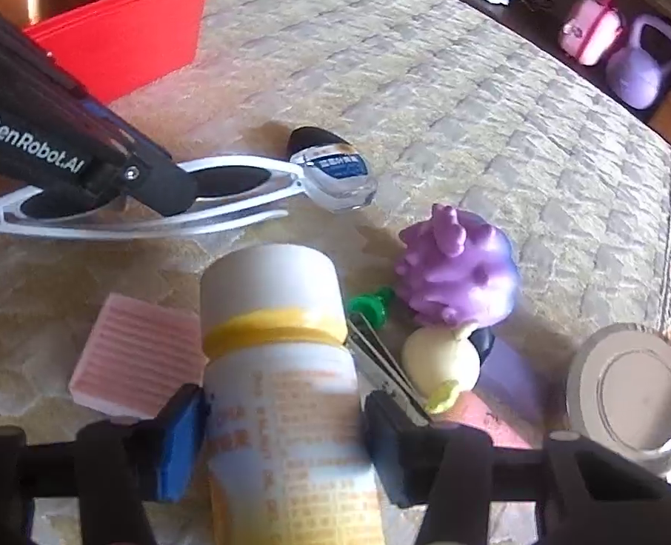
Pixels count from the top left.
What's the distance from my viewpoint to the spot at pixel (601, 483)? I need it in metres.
Looking through the camera, the spot at pixel (601, 483) is about 0.078 metres away.

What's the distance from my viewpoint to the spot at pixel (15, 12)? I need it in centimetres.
The z-distance from the camera to the spot at pixel (15, 12) is 32.9 centimetres.

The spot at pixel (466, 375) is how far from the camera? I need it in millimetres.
The z-distance from the camera to the spot at pixel (466, 375) is 200 millimetres.

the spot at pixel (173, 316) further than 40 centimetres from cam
No

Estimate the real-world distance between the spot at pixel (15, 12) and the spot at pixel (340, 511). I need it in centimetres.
The real-world distance between the spot at pixel (15, 12) and the spot at pixel (340, 511) is approximately 40.6 centimetres.

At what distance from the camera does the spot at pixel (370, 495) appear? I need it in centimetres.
The z-distance from the camera to the spot at pixel (370, 495) is 11.9 centimetres.

